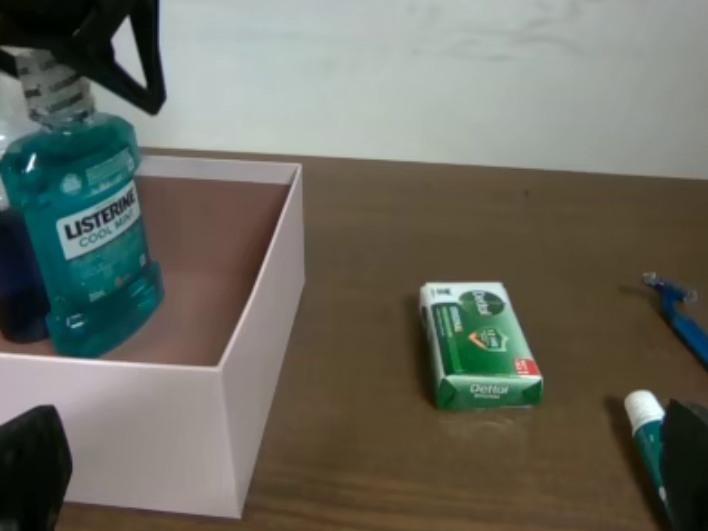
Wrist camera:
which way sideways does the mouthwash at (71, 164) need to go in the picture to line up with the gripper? Right
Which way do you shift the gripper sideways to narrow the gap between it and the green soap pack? Right
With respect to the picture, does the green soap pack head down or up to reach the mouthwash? Up
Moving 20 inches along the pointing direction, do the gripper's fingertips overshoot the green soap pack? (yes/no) Yes
